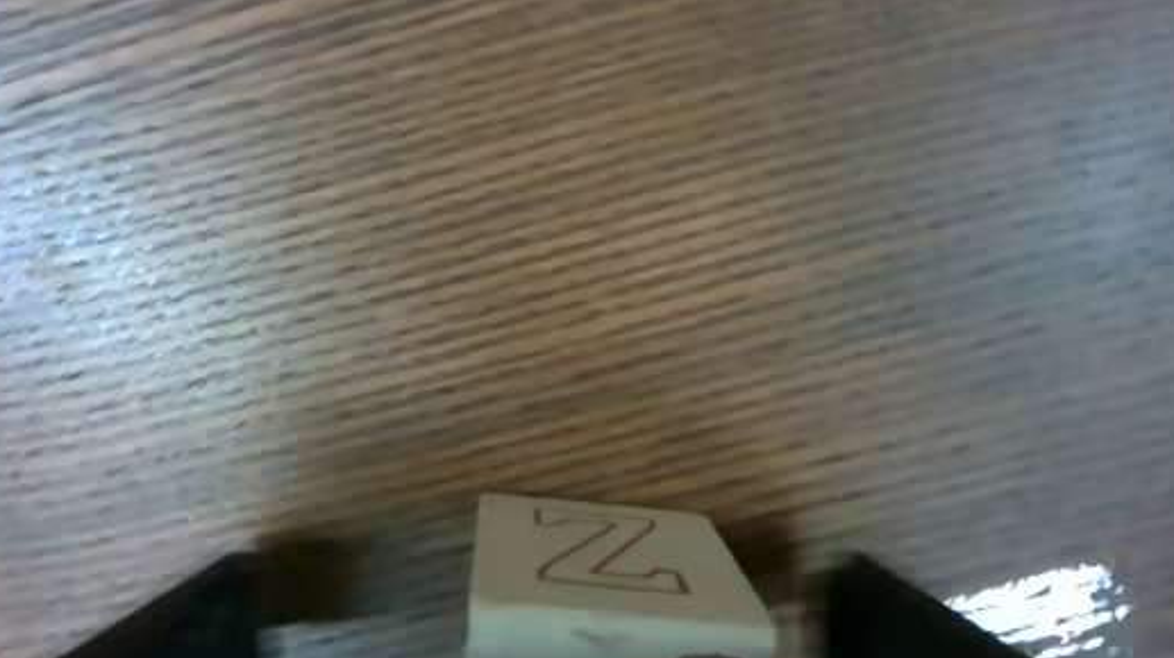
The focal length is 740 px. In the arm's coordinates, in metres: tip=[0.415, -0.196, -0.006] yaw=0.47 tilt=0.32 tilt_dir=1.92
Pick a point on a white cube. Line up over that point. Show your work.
White cube: at (621, 634)
Spot straight below the gripper: (547, 591)
Error right in the image ~ 0.007 m
Error up in the image ~ 0.007 m, ignoring height (the point only appears below the landing spot because of the viewpoint)
Image right, in the arm's axes = (cos(yaw), sin(yaw)) = (cos(0.47), sin(0.47)) = (0.892, 0.453)
Image up, in the arm's axes = (-sin(yaw), cos(yaw)) = (-0.453, 0.892)
Move = error right * image right + error up * image up = 0.007 * (0.892, 0.453) + 0.007 * (-0.453, 0.892) = (0.003, 0.009) m
Target = tip + move = (0.415, -0.196) + (0.003, 0.009) = (0.418, -0.187) m
Distance to move = sqrt(0.003**2 + 0.009**2) = 0.009 m
Lined up already (within 0.02 m)? 0.009 < 0.02, so yes
